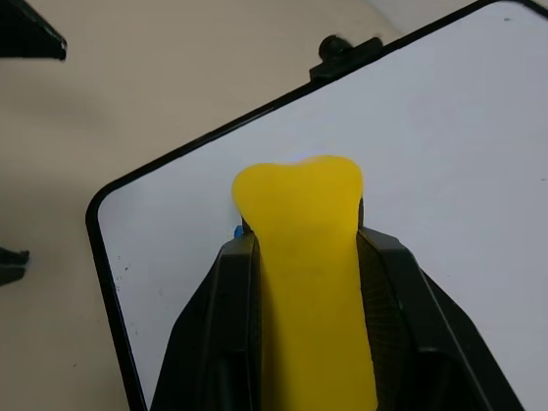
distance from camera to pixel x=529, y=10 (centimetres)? It's roughly 15.1 centimetres from the lens.
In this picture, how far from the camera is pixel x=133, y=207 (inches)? Its depth is about 5.6 inches.
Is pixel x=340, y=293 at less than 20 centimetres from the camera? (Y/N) Y.
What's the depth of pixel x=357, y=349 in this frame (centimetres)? The depth is 8.5 centimetres.
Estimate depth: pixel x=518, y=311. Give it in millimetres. I'd say 104 millimetres.
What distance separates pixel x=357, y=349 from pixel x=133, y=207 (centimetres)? 9.5 centimetres or so.
